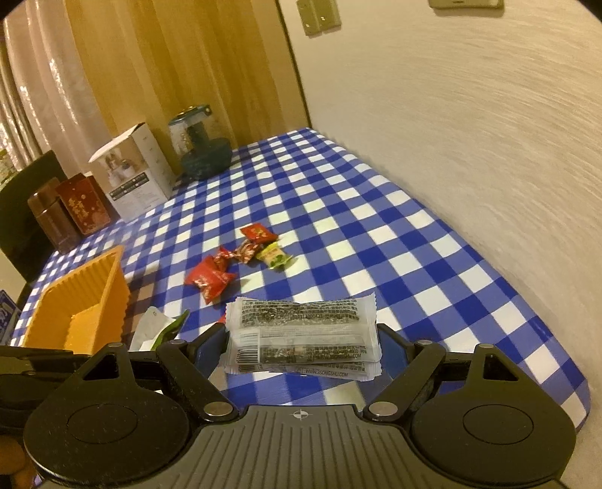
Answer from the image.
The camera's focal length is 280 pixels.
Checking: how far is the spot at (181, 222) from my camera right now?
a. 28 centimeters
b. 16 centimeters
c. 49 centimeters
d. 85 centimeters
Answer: c
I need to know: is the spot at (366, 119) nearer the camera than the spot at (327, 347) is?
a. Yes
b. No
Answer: b
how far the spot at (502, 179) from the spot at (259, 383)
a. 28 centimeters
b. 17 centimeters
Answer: a
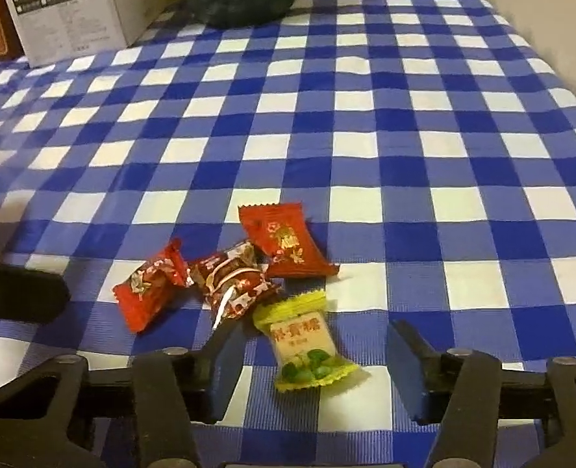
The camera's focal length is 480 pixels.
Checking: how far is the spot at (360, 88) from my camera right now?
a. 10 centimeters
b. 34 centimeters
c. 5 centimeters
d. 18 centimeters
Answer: b
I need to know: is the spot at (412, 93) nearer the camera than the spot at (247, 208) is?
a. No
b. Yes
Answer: a
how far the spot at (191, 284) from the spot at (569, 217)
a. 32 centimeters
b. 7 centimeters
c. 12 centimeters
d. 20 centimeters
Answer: d
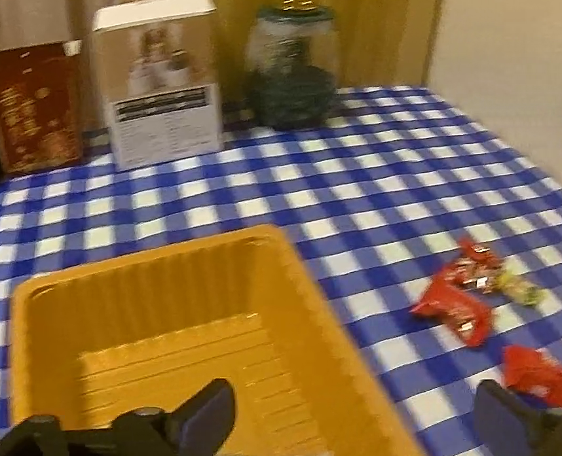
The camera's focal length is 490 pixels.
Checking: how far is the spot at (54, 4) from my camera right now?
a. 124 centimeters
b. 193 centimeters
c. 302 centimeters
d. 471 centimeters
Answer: a
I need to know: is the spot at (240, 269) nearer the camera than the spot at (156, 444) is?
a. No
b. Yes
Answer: a
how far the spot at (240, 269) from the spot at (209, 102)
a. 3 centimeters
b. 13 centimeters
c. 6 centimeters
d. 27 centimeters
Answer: d
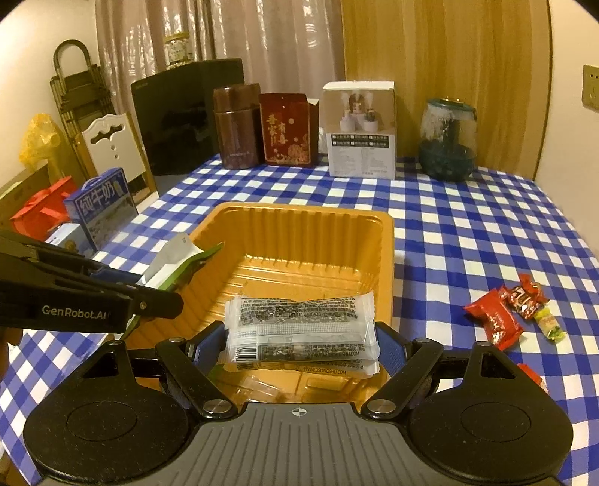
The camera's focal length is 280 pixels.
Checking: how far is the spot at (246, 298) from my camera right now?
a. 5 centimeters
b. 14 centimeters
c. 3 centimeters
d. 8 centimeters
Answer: b
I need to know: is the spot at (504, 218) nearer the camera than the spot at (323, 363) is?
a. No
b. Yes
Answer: a
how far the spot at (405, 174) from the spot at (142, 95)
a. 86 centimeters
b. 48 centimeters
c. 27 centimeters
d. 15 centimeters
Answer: a
